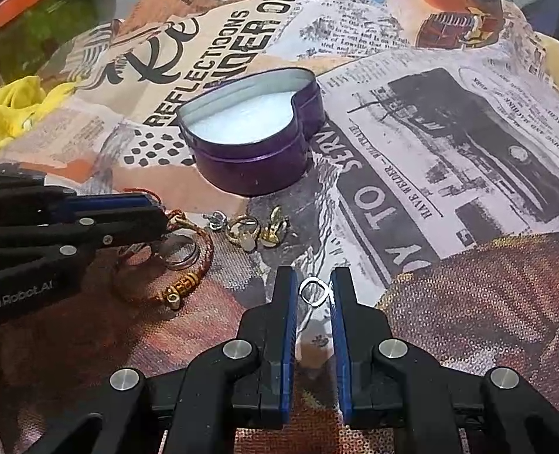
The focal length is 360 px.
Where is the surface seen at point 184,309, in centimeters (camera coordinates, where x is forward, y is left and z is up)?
(16.6, 4.5, -4.0)

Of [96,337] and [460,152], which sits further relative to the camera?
[460,152]

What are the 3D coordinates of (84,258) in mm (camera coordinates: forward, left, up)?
(126, 76, -14)

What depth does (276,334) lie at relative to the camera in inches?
3.49

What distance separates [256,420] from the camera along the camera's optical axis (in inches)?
2.81

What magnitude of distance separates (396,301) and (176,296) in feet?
0.337

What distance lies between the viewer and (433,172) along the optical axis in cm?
18.8

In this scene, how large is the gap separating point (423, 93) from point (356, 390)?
242 mm

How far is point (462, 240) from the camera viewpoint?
0.154 m

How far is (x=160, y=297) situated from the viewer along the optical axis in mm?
172

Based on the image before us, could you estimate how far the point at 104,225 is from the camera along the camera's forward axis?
15.5 cm

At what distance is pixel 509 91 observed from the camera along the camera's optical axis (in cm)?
22.8

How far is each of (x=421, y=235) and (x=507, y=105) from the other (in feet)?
0.486

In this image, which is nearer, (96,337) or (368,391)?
(368,391)

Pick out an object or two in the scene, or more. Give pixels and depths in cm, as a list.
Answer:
- small silver loop earring (314,290): 16.3 cm
- tin (254,160): 19.3 cm
- bedspread (494,154): 18.9 cm

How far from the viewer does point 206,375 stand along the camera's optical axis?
2.92 inches

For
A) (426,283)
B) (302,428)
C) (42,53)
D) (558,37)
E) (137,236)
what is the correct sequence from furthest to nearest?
(42,53), (558,37), (137,236), (426,283), (302,428)

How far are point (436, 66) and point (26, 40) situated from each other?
1725 mm
